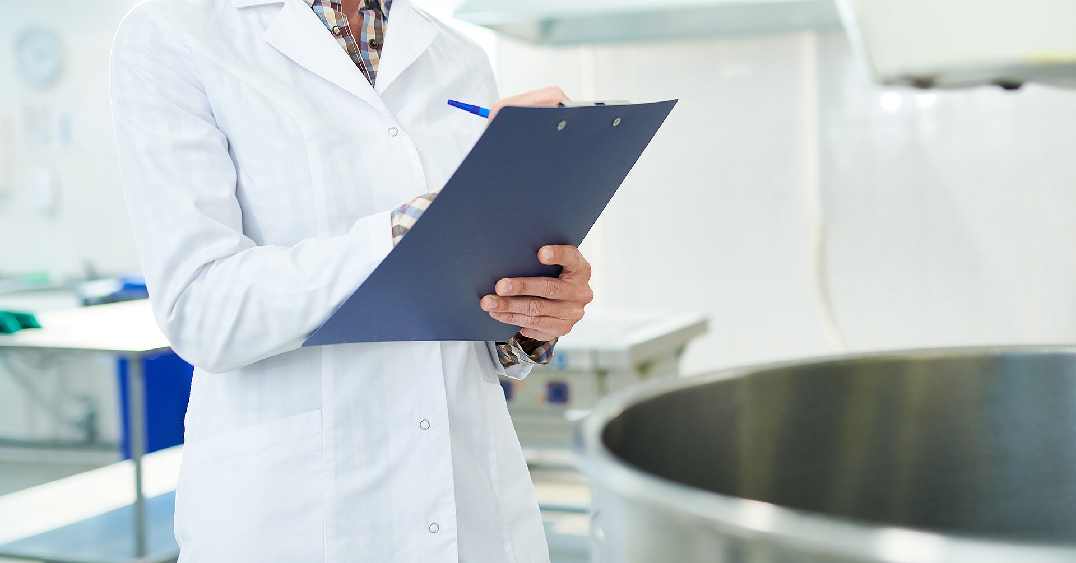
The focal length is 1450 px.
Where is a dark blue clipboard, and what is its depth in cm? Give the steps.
Location: (496, 223)
Edges: (306, 345), (673, 100)
Size in the image = √((673 − 306)² + (345 − 100)²) = 441 px
True size ≈ 35.0 cm
Depth = focal length × true size / size in the image = 1450 × 35.0 / 441 = 115.1 cm
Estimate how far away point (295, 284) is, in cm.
121.0
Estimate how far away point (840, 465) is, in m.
0.921
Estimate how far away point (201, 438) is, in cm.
127.8
